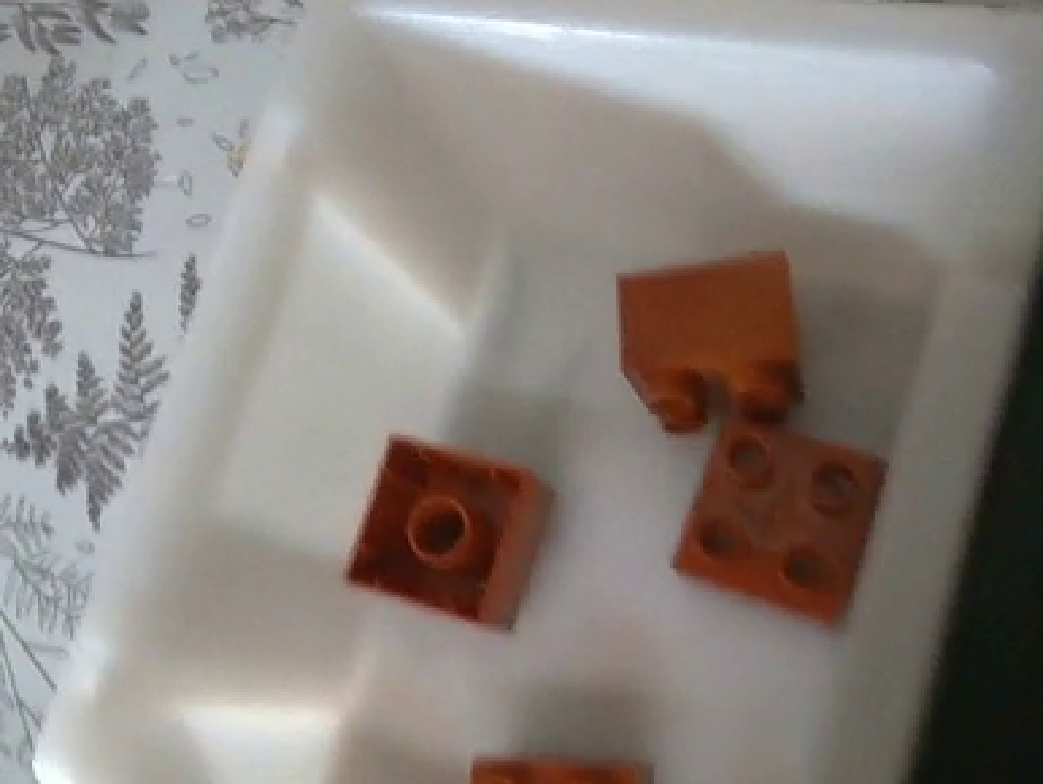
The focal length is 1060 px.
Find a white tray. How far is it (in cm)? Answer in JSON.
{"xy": [485, 144], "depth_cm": 19.9}
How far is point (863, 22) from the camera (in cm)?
14.7
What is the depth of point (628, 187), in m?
0.201
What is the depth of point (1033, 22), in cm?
14.0
